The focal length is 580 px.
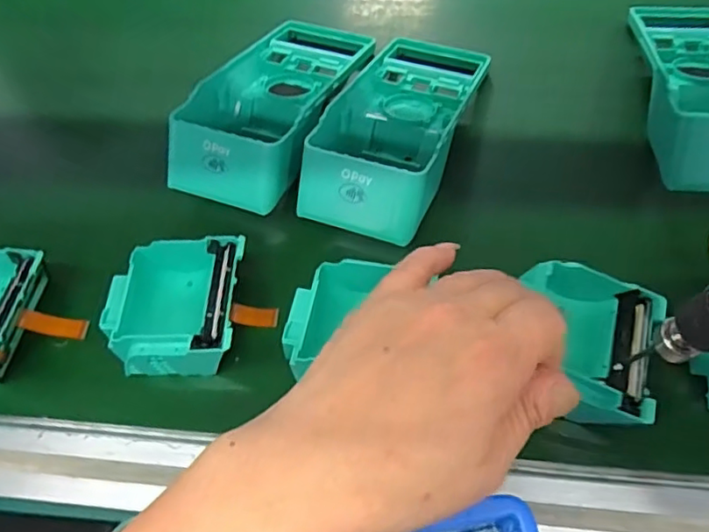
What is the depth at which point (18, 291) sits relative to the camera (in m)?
0.351

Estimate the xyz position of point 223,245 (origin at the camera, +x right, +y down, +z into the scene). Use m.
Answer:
(-0.078, -0.012, 0.350)

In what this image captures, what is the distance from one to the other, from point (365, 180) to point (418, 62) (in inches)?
5.75

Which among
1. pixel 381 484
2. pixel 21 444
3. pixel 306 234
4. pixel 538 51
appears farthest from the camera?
pixel 538 51

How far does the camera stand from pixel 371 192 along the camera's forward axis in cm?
35.0

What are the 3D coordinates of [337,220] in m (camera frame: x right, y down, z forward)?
(-0.010, -0.029, 0.365)

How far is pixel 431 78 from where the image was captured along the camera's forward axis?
0.428 metres

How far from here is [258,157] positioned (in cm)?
36.2

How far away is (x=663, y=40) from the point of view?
0.422 m

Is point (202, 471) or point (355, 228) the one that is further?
point (355, 228)

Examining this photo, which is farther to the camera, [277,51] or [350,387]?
[277,51]

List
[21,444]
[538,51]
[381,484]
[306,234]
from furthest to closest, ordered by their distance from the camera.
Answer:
[538,51], [306,234], [21,444], [381,484]

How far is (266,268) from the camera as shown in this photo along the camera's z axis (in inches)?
15.10

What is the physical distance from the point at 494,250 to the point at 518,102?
11.5cm

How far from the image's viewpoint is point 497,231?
0.423 m

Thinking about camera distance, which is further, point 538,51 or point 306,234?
point 538,51

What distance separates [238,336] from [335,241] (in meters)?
0.093

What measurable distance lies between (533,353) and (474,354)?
0.083ft

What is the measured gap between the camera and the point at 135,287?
0.350m

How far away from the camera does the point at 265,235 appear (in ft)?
1.313

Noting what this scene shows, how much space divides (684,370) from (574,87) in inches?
9.17

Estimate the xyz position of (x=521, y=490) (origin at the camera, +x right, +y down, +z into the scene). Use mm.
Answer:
(86, 115, 292)

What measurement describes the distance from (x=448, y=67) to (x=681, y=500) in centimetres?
32.3
